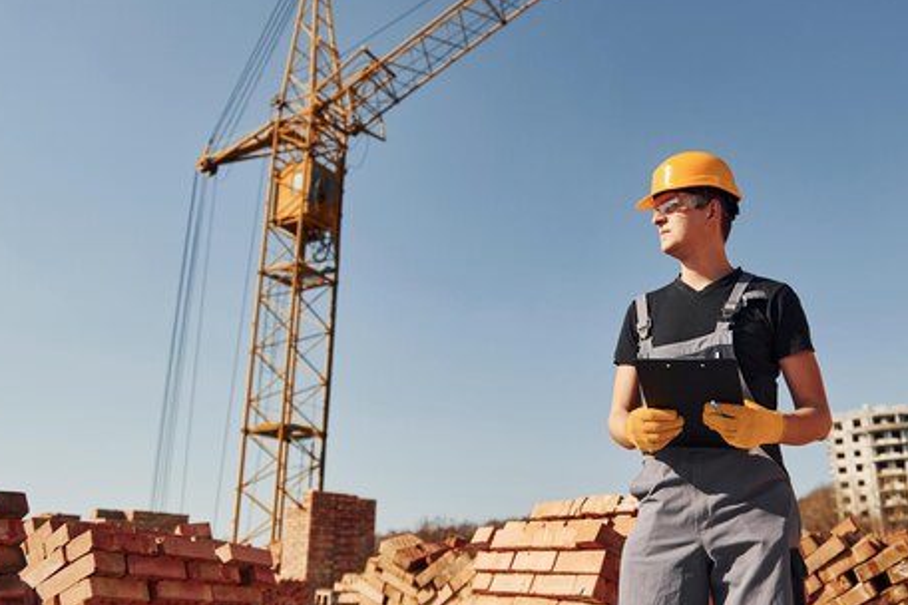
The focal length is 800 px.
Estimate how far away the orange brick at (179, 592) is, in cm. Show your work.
Opposite edges: (153, 590), (211, 592)
Real size: about 24.3 cm
Size in the image = sqrt((211 - 153)^2 + (592 - 590)^2) = 58 px
Depth = focal length * real size / size in the image = 800 * 24.3 / 58 = 335.2 cm
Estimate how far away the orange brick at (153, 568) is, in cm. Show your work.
Opposite edges: (126, 565), (186, 569)
Real size: about 24.2 cm
Size in the image = sqrt((186 - 126)^2 + (569 - 565)^2) = 60 px
Depth = focal length * real size / size in the image = 800 * 24.2 / 60 = 322.7 cm
